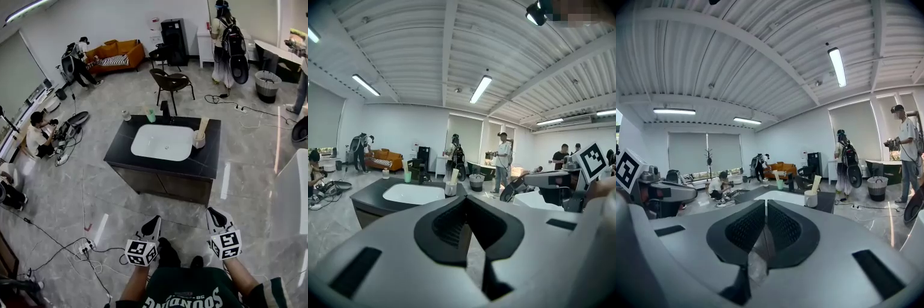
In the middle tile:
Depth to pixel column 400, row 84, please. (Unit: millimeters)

1991 mm.

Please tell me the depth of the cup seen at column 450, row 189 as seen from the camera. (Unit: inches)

24.9 in.

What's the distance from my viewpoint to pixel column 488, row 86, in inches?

80.2 in.

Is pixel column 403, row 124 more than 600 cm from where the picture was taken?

No.

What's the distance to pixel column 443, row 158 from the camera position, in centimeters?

304.8 cm.

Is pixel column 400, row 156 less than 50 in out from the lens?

No.

